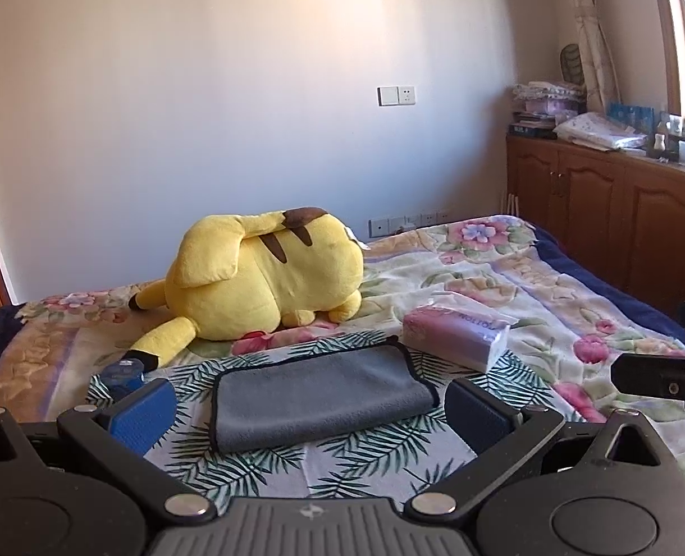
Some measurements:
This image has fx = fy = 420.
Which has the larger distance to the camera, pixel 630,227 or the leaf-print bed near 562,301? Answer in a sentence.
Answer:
Of pixel 630,227 and the leaf-print bed near 562,301, the camera is farther from pixel 630,227.
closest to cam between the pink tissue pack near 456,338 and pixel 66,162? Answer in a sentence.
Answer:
Of pixel 66,162 and the pink tissue pack near 456,338, the one nearer the lens is the pink tissue pack near 456,338.
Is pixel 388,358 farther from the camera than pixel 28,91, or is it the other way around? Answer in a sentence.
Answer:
In terms of distance to the camera, between pixel 388,358 and pixel 28,91 the larger belongs to pixel 28,91.
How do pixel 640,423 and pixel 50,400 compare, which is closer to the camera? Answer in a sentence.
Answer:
Looking at pixel 640,423 and pixel 50,400, the camera sits closer to pixel 640,423.
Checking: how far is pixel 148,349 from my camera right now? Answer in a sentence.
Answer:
The picture puts pixel 148,349 at a depth of 62.4 centimeters.
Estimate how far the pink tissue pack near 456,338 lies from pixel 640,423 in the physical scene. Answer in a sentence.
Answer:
The pink tissue pack near 456,338 lies at a distance from pixel 640,423 of about 52.2 centimeters.
